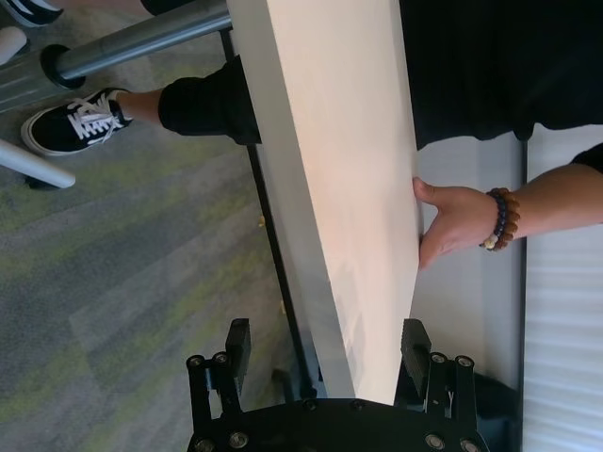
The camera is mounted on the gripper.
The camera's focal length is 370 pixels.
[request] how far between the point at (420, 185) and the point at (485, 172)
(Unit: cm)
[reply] approximately 93 cm
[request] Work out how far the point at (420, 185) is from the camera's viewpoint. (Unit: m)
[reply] approximately 0.45 m
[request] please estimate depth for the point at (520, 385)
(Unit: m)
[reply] approximately 1.44 m
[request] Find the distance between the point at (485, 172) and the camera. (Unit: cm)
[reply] approximately 124 cm
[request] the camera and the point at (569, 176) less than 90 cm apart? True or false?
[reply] true
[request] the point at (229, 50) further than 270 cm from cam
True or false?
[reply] false
